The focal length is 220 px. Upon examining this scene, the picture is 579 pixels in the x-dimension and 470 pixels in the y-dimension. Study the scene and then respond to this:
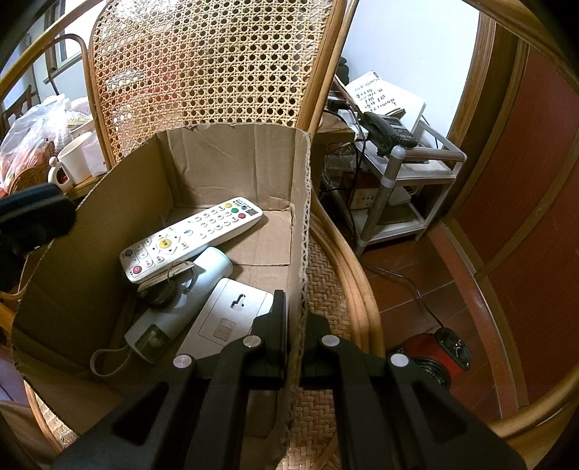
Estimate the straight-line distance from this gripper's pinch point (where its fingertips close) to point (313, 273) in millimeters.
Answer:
87

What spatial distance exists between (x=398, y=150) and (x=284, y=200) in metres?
0.354

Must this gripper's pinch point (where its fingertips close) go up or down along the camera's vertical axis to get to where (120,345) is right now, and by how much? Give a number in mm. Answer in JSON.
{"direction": "down", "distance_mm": 54}

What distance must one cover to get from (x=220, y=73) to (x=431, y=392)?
32.7 cm

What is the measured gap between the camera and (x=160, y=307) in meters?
0.141

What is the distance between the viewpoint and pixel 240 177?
0.735 feet

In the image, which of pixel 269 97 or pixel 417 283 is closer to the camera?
pixel 269 97

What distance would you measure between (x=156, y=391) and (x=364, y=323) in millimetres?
171

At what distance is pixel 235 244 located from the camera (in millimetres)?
219

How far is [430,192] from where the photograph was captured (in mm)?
705

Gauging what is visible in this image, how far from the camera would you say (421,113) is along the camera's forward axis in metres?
0.587

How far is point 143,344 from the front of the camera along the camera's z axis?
0.396 feet

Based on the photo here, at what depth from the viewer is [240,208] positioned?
8.97 inches

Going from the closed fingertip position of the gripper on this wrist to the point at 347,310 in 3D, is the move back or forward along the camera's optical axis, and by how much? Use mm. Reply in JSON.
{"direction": "forward", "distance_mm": 61}

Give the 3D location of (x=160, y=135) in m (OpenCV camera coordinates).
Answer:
(-0.133, -0.110, 0.187)

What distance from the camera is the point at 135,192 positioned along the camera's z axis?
17.1 centimetres

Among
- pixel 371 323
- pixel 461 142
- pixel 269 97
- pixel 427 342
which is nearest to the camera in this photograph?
pixel 371 323

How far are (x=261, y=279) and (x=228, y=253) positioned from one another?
43mm

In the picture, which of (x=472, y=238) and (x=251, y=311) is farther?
(x=472, y=238)

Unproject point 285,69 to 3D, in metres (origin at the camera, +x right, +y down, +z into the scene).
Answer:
(-0.002, -0.196, 0.202)

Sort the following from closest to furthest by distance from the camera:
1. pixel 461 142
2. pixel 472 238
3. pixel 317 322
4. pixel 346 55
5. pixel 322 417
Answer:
1. pixel 317 322
2. pixel 322 417
3. pixel 461 142
4. pixel 472 238
5. pixel 346 55

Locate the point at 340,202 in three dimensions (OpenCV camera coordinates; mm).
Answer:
(191, -136, 789)

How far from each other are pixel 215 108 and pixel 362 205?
2.077ft

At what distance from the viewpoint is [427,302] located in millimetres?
660

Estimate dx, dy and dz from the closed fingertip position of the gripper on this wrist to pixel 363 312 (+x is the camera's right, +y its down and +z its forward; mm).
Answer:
(67, 28, 56)

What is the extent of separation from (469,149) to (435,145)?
14.2 cm

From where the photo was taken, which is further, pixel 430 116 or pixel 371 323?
pixel 430 116
